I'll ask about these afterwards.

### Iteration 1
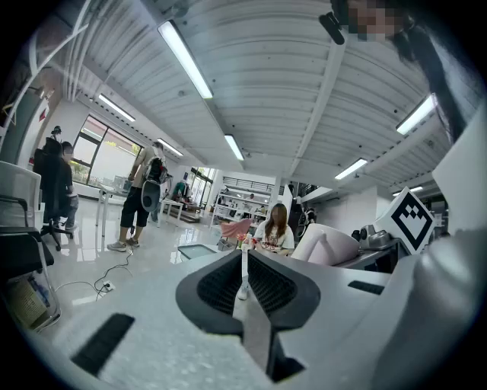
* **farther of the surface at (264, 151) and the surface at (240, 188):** The surface at (240, 188)
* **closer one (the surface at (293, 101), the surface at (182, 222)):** The surface at (293, 101)

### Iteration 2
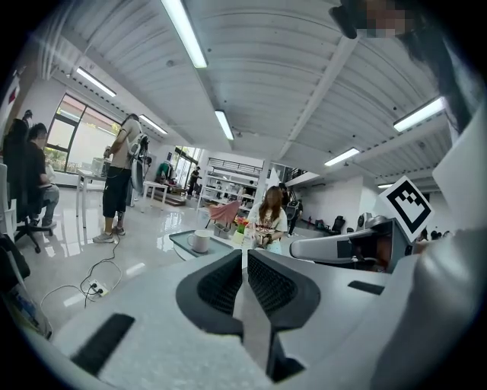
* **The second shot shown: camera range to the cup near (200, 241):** 51 cm
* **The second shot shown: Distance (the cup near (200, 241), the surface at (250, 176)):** 383 cm
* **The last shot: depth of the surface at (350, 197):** 357 cm
